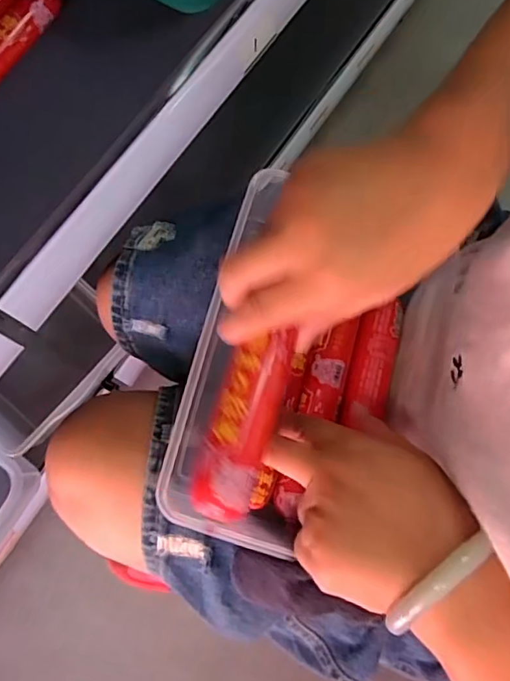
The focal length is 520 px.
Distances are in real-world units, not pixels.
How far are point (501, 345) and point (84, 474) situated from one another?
1.006 feet

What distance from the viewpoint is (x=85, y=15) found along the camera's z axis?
1.395 feet

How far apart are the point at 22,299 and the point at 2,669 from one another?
0.636 m

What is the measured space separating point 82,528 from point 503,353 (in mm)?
336

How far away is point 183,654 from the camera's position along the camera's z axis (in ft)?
2.585

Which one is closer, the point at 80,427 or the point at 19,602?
the point at 80,427

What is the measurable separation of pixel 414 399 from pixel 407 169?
0.645ft

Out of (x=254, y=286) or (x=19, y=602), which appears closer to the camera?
(x=254, y=286)

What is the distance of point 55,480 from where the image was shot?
41.0 cm

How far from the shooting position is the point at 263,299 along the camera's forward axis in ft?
0.864

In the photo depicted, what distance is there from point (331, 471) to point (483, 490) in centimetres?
7.6

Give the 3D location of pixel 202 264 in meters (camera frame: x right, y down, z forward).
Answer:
(-0.044, -0.065, 0.433)

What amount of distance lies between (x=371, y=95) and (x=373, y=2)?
20.2 centimetres

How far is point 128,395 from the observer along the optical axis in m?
0.453

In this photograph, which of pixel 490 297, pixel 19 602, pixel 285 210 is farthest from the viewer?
pixel 19 602

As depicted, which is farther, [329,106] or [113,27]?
[329,106]

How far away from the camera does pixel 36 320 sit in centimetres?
39.8

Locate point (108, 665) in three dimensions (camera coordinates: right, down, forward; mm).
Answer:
(-207, 450, 780)

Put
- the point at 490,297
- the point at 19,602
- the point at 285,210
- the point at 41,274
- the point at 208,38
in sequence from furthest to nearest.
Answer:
the point at 19,602 → the point at 208,38 → the point at 41,274 → the point at 490,297 → the point at 285,210

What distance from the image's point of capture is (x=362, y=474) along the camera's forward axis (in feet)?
0.974

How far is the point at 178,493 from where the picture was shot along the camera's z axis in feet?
1.278

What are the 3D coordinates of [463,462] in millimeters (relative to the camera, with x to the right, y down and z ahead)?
(108, 62, 286)

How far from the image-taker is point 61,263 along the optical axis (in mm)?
405
